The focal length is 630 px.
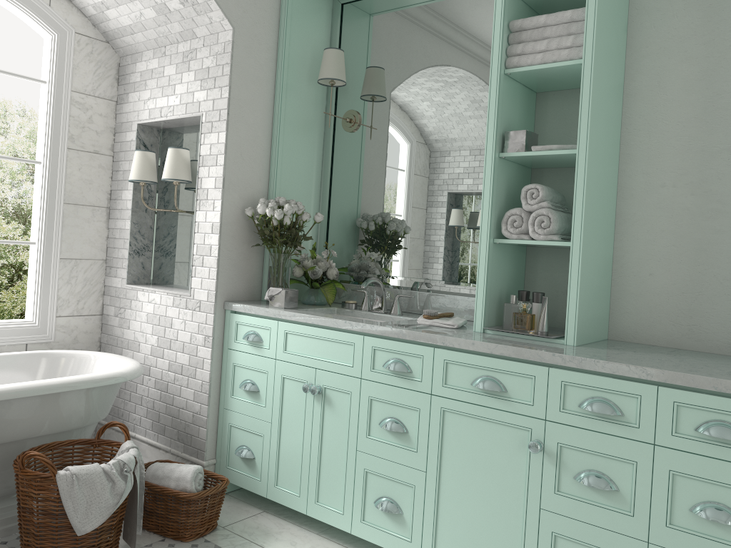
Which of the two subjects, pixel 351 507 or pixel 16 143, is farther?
pixel 16 143

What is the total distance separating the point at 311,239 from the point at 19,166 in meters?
6.79

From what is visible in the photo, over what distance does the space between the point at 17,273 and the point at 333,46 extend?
6754 millimetres

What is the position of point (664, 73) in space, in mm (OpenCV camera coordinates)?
(1407, -818, 2979)

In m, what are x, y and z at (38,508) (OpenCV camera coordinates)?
(-1.37, 1.10, 2.65)

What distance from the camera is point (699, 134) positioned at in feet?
9.44

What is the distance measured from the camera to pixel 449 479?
2777mm

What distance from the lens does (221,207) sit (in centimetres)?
370

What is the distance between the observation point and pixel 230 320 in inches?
146

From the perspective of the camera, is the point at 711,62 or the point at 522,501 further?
the point at 711,62

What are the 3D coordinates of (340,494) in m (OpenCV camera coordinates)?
(-0.12, 1.23, 3.15)

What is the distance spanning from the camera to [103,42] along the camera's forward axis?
4341mm

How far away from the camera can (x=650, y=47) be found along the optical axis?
3.02 meters

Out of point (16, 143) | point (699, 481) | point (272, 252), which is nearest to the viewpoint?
point (699, 481)

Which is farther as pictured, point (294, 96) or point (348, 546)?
point (294, 96)

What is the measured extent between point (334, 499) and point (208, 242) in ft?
5.31

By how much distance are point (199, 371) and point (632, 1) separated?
3.07 metres

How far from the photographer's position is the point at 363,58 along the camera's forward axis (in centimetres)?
411

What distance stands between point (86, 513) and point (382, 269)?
2.06 metres

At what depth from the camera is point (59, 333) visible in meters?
4.20

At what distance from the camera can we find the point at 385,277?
12.8ft

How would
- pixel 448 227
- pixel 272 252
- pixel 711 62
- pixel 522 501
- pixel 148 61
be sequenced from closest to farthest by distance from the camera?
pixel 522 501
pixel 711 62
pixel 448 227
pixel 272 252
pixel 148 61

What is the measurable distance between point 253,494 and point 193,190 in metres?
1.94
